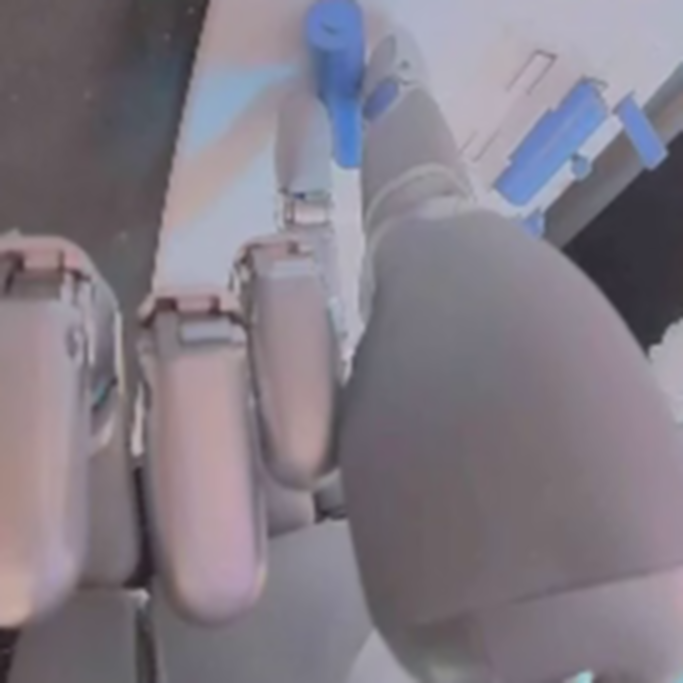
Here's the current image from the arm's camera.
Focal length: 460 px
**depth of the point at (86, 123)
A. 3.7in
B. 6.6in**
A

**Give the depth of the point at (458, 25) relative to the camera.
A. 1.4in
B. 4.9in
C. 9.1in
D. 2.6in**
B

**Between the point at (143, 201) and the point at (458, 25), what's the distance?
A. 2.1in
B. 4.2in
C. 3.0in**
B

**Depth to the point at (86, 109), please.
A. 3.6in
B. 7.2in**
A

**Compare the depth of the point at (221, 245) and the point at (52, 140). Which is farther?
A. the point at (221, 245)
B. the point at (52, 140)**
A

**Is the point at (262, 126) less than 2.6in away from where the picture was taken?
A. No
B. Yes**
A

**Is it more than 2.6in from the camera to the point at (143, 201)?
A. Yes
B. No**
A

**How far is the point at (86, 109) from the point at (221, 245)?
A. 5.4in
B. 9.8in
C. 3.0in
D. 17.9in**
C

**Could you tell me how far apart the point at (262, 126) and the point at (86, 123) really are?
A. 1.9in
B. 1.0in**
A

